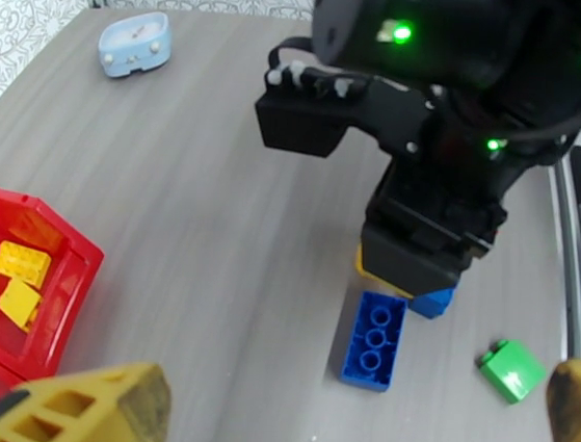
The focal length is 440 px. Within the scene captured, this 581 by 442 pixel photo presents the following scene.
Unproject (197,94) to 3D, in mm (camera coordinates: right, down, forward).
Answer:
(-102, -134, 449)

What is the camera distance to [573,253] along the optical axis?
1.025 ft

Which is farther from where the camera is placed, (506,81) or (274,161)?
(274,161)

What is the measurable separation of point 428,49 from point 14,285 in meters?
0.332

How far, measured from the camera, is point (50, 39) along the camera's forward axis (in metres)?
0.586

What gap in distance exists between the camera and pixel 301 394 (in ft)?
0.904

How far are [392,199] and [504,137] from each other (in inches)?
2.40

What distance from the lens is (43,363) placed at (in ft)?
0.827

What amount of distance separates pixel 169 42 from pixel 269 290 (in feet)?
1.077

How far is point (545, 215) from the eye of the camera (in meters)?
0.338

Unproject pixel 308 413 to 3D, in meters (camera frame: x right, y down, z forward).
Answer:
(0.008, 0.128, 0.268)

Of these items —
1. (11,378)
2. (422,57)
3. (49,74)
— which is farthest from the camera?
(49,74)

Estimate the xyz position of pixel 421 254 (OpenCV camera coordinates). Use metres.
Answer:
(0.067, 0.018, 0.216)

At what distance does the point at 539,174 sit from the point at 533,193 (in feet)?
0.093

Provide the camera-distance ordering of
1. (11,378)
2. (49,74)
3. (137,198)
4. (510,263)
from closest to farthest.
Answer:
(11,378), (510,263), (137,198), (49,74)

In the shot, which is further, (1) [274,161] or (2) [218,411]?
(1) [274,161]

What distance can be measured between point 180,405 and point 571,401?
0.257m

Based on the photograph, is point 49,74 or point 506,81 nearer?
point 506,81

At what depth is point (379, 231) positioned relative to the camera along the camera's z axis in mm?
220

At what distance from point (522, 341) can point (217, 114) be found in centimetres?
34.7

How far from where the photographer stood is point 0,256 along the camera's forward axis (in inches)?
12.88

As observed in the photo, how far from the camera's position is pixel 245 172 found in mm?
384

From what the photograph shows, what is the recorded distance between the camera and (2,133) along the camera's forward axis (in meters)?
0.443
